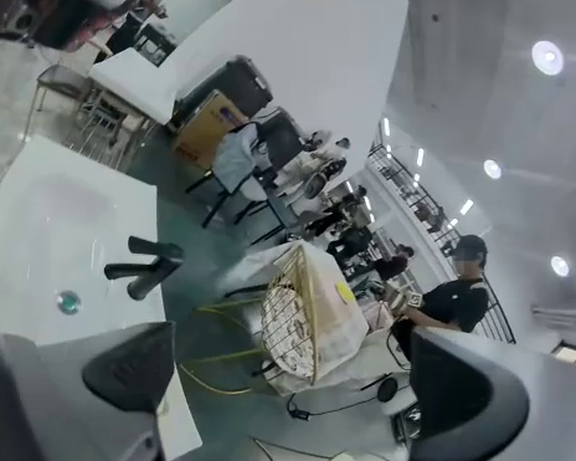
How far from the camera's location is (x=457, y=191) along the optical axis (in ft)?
16.975

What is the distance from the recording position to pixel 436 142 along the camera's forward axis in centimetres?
510.9

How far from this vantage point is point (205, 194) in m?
1.601

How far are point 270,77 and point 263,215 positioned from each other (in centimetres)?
172.7

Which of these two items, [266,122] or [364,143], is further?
[364,143]

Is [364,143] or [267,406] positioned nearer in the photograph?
[267,406]

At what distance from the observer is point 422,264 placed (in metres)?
4.683

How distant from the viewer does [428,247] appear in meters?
4.574

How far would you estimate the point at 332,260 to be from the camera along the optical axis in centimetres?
135.4

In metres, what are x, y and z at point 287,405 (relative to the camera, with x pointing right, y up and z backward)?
(-0.006, -1.213, -1.001)

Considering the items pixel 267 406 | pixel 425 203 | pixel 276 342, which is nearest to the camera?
pixel 276 342

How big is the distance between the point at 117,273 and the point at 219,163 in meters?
1.162

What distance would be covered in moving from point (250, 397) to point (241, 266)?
78.9 centimetres

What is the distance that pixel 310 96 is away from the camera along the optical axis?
2313 millimetres

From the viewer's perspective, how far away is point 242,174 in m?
1.185

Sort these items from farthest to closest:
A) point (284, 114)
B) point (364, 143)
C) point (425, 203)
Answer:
1. point (425, 203)
2. point (364, 143)
3. point (284, 114)

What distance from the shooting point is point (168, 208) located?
3.740 feet

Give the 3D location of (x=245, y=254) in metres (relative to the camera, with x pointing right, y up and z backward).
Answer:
(-0.388, -0.213, -1.659)

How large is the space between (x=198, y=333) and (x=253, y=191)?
3.412ft

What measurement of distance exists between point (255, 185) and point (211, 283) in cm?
84.6

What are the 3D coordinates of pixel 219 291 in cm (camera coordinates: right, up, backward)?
(-45.7, -40.0, -115.9)

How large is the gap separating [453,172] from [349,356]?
7.273 metres

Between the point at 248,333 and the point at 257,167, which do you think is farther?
the point at 257,167
